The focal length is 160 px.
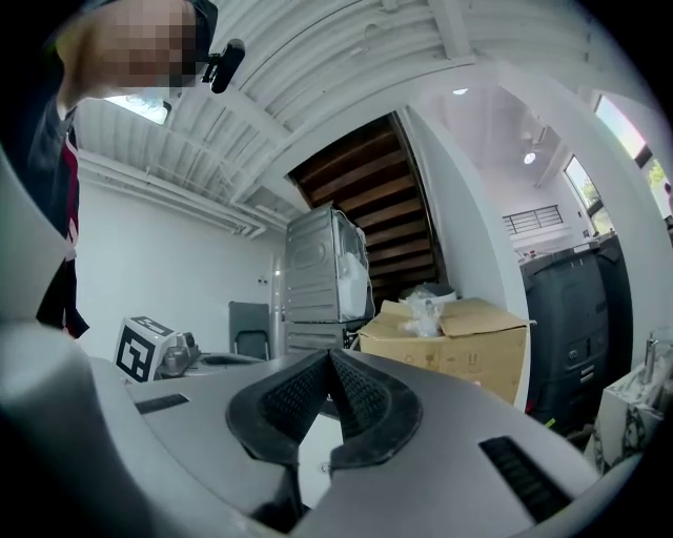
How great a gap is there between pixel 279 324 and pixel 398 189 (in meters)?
2.537

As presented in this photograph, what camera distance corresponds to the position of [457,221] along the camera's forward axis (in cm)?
93.6

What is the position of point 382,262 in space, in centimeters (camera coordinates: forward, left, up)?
(233.8, -70.6, 9.6)

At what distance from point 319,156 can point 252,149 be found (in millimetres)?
731

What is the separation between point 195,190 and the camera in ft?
5.365

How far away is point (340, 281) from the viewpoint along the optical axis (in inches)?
38.34

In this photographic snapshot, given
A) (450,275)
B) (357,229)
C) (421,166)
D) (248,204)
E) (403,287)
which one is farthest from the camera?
(403,287)

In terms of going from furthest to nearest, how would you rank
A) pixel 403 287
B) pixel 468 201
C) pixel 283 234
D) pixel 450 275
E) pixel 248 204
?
pixel 283 234 > pixel 403 287 > pixel 248 204 > pixel 450 275 > pixel 468 201

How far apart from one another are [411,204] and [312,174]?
114.5cm

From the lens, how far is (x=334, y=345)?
867mm

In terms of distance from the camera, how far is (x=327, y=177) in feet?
5.396

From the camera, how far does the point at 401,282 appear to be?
232.3cm

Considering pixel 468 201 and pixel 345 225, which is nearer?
pixel 468 201

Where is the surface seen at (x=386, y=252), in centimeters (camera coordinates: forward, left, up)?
(214.3, -71.0, 22.1)

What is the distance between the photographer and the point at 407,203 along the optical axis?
1627 millimetres

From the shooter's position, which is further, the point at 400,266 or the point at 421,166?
the point at 400,266

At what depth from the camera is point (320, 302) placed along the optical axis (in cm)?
98.4

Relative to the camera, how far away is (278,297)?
2610mm

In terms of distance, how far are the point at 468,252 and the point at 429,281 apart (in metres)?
1.371

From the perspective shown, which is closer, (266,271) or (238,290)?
(238,290)

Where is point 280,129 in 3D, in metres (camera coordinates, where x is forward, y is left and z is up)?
(1.145, 0.511, 1.287)

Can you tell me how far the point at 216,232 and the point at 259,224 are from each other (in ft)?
2.302

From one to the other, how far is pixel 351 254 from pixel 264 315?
1.837 metres
